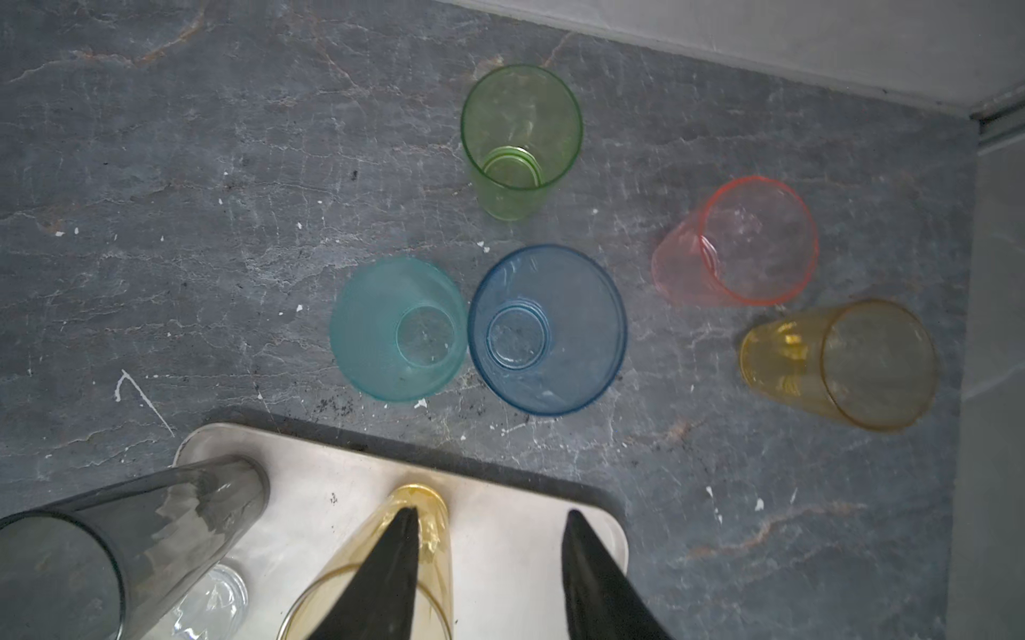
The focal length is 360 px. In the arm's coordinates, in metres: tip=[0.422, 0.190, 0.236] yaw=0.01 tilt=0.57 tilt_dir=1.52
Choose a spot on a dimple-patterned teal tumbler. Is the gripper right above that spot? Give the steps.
Dimple-patterned teal tumbler: at (400, 308)
Where the gripper would land: (474, 408)
Gap right in the image ≈ -0.044 m
Gap up in the image ≈ 0.069 m
Image right, in the arm's axes = (cos(yaw), sin(yaw)) = (cos(0.01), sin(0.01)) = (1.000, 0.010)
Image up, in the arm's axes = (-sin(yaw), cos(yaw)) = (-0.010, 1.000)
Move = gap right * image right + gap up * image up = -0.044 * (1.000, 0.010) + 0.069 * (-0.010, 1.000) = (-0.045, 0.069) m
Target = tip + move = (0.422, 0.190) + (-0.045, 0.069) = (0.377, 0.259) m
Length of the move = sqrt((-0.045)^2 + 0.069^2) = 0.082 m
Lined up (within 0.02 m)? 0.082 >= 0.02, so no
